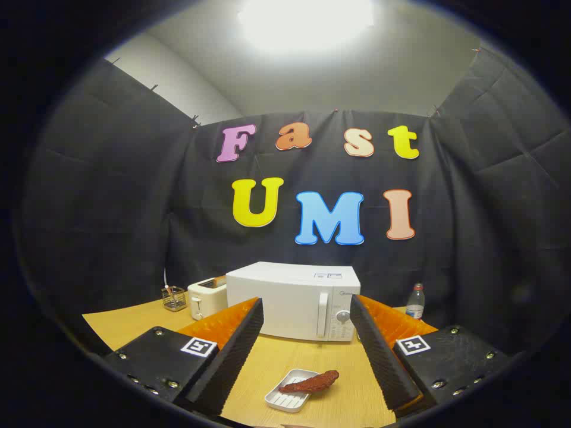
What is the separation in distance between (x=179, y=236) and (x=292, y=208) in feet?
2.47

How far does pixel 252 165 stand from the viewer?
3.741 ft

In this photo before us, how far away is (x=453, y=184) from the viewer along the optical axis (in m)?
0.72

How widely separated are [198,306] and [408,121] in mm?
1602

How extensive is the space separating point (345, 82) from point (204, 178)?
217.9 cm

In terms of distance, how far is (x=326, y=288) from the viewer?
0.46m

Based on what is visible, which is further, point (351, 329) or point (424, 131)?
point (424, 131)

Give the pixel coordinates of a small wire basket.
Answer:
[173,299]

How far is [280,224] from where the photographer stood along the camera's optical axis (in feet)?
3.29

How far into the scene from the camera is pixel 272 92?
2221 mm

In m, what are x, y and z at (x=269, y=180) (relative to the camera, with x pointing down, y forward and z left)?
(-0.216, 1.080, 0.094)

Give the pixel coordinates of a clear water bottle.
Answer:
[414, 301]

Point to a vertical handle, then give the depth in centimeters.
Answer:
(323, 314), 43.6 centimeters

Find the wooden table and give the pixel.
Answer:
[130, 321]

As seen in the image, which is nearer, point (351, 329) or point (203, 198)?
point (351, 329)

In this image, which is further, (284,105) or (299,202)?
(284,105)

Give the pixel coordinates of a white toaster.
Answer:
(207,296)

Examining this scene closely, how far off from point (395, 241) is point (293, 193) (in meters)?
0.60

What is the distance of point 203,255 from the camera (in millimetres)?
1072

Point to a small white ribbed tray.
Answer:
[285, 399]

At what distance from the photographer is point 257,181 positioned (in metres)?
1.10

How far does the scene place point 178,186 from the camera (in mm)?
1209

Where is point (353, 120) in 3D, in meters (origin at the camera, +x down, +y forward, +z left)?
(-0.703, 1.071, -0.414)
